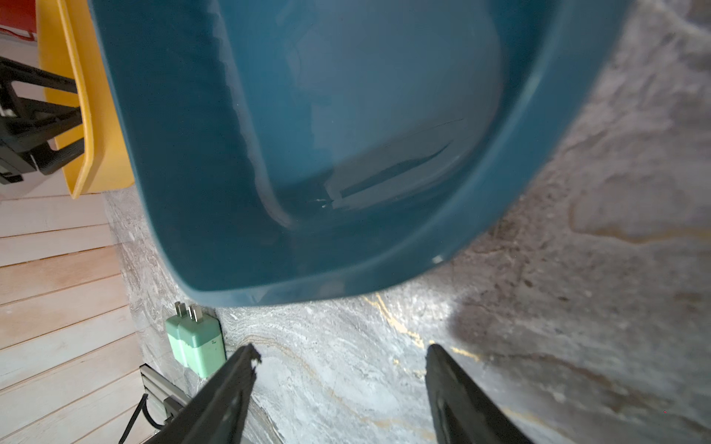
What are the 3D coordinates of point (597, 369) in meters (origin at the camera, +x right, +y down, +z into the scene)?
(0.081, 0.044, 0.079)

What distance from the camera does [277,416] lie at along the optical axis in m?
0.212

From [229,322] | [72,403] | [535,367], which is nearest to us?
[535,367]

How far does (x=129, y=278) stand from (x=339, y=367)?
1.808 ft

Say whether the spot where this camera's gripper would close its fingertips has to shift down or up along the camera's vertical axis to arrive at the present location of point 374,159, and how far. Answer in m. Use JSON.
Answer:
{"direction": "up", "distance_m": 0.076}

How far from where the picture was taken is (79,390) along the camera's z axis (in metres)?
0.508

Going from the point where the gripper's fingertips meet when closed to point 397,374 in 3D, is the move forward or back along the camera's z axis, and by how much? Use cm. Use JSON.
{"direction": "forward", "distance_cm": 3.2}

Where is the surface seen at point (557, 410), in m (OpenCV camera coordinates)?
(0.075, 0.063, 0.087)

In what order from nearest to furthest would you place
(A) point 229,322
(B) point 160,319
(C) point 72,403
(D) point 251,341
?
1. (D) point 251,341
2. (A) point 229,322
3. (B) point 160,319
4. (C) point 72,403

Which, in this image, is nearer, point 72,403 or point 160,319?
point 160,319

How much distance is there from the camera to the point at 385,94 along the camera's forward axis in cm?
10.6

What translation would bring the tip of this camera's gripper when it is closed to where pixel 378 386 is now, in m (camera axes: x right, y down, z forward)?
(0.019, 0.035, 0.041)

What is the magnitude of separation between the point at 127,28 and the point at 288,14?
86mm

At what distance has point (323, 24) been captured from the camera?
0.389ft

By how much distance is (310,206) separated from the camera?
0.142 metres

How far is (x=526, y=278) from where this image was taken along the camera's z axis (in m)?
0.086

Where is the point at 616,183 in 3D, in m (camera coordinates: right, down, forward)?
(0.077, -0.009, 0.070)

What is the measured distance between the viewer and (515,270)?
0.088 m

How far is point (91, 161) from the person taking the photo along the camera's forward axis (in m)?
0.205

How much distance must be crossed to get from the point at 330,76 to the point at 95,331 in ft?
2.391

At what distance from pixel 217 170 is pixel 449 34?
0.131 meters

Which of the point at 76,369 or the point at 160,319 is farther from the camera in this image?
the point at 76,369

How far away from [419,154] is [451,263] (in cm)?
4.4

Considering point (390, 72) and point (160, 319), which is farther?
point (160, 319)

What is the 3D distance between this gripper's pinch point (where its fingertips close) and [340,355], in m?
0.061

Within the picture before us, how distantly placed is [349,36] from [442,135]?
0.060 m

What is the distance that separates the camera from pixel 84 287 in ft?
1.744
